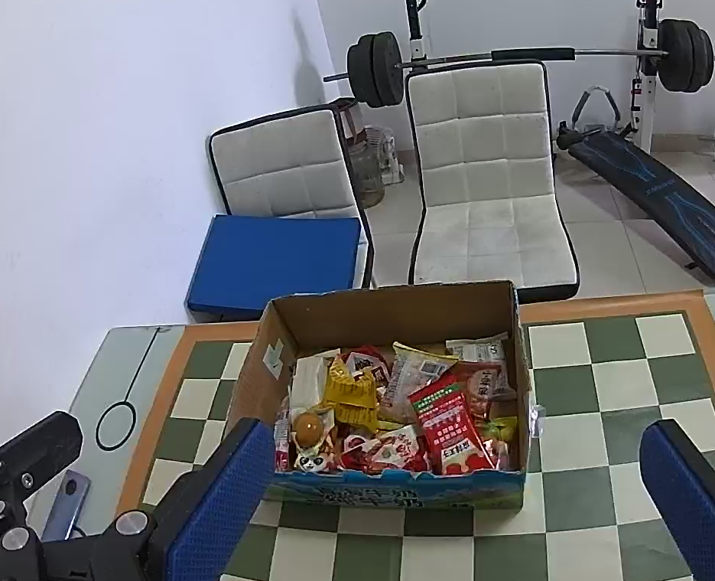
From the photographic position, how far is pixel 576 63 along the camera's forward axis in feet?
5.963

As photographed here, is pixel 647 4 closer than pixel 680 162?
Yes

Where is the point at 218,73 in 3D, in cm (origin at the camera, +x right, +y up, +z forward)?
(-44.1, 63.3, 126.6)

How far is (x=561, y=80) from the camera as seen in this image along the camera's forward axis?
189.8 cm

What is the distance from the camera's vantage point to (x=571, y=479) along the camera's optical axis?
17.95 inches

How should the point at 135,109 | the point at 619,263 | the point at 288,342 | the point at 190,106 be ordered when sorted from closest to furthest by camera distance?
the point at 288,342 → the point at 135,109 → the point at 190,106 → the point at 619,263

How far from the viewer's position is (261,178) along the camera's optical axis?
1278mm

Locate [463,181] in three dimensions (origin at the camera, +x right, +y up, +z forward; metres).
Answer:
(0.301, 0.318, 1.326)

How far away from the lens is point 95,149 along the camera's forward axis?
85.3 centimetres

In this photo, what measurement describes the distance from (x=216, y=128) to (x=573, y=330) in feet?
3.697

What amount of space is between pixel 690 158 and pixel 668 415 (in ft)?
6.940

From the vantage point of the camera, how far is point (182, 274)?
3.776 ft

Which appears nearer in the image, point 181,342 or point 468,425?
point 468,425

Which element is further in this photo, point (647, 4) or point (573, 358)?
point (647, 4)

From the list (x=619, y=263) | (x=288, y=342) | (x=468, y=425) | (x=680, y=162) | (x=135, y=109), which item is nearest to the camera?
(x=468, y=425)

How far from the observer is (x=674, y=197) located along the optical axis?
150.7cm

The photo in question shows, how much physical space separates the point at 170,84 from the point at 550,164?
1067 millimetres

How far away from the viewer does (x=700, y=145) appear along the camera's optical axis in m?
1.915

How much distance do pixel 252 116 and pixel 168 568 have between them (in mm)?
1576

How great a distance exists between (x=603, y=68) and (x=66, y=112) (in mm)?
2102

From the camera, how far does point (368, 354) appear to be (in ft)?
2.022

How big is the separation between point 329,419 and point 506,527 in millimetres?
239

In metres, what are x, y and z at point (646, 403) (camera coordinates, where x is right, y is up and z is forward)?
(0.347, -0.141, 0.485)
